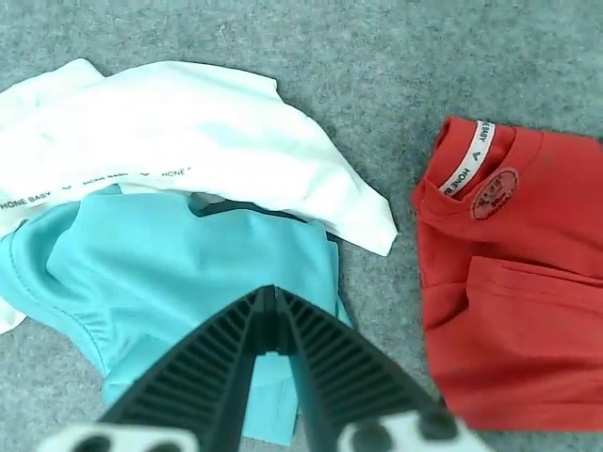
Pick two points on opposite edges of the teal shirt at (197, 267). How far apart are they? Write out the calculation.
Actual span ≈ 17.3 cm
Opposite edges: (36, 320), (321, 227)
Span in pixels = √((321 − 36)² + (320 − 227)²) = 300 px
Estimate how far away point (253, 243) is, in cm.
23.5
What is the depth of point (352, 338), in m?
0.104
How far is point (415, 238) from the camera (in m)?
0.274
